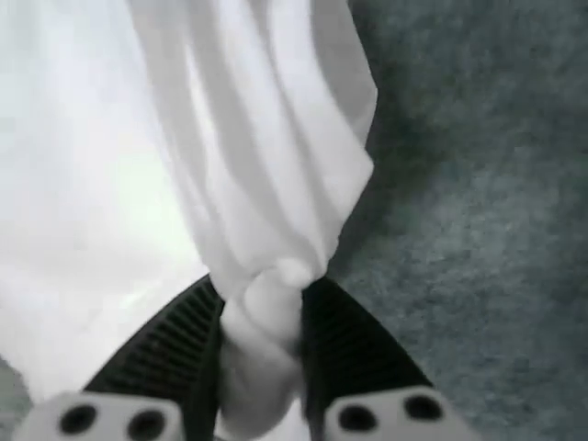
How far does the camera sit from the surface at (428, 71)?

I'd estimate 13.0 centimetres.

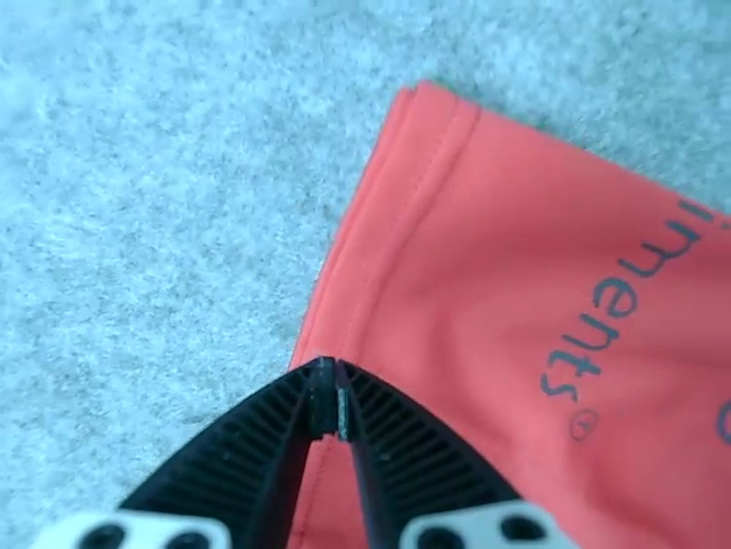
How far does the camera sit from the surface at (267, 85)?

I'd estimate 14.7 centimetres.

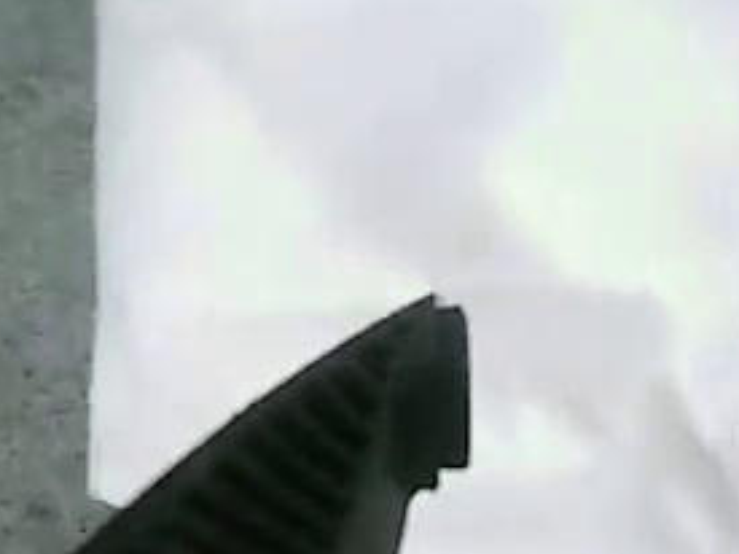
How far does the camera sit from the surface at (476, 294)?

I'd estimate 20.4 centimetres.

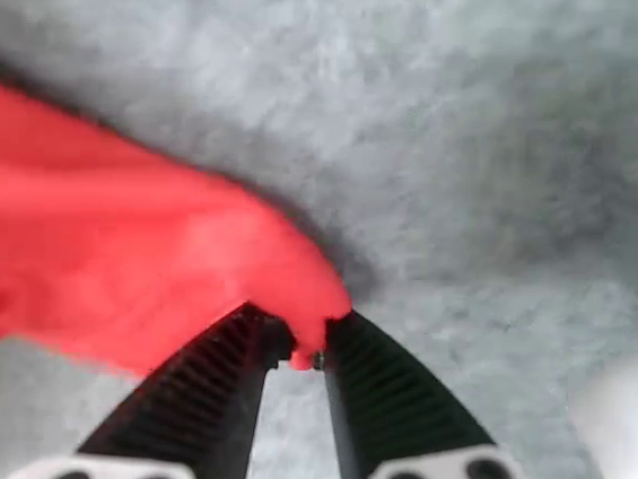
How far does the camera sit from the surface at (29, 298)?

I'd estimate 11.8 centimetres.

